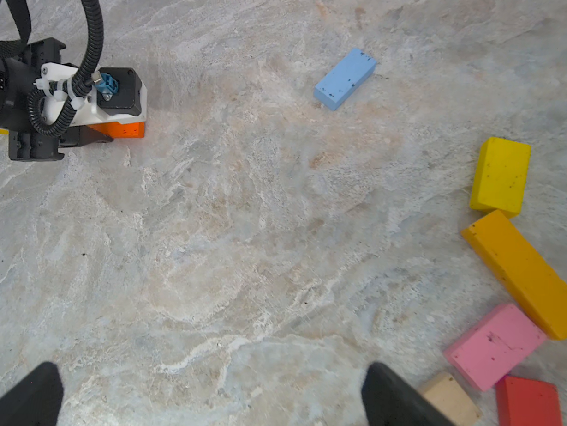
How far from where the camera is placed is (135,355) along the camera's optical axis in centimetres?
28.0

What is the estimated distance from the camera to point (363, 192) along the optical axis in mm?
327

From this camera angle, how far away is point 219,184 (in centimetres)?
32.9

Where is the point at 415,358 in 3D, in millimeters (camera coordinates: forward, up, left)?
(289, -111, -103)

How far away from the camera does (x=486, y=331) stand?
28.2 cm

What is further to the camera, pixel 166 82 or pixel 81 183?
pixel 166 82

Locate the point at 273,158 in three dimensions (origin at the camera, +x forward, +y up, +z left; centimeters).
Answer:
(33.7, 5.5, 1.4)

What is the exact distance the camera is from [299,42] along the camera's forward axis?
1.237 feet

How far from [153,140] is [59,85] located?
12.2 centimetres

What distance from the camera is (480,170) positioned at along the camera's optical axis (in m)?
0.32

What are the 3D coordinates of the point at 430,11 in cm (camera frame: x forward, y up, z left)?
(38.3, 21.0, -15.7)

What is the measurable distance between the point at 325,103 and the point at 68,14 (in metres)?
0.41

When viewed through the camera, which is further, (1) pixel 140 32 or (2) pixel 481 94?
(1) pixel 140 32

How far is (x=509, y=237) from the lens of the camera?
0.30 meters

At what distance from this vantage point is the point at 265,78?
36.4cm

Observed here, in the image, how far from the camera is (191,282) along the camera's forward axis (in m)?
0.30

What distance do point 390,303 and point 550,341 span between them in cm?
11.4

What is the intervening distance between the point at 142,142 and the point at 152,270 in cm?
14.5

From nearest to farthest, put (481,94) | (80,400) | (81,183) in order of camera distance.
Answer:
(80,400) → (81,183) → (481,94)

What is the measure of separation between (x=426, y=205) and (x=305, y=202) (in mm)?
109

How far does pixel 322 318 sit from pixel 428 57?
27.8 centimetres

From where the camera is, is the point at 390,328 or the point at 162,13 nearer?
the point at 390,328

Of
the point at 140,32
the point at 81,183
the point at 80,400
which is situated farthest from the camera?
the point at 140,32
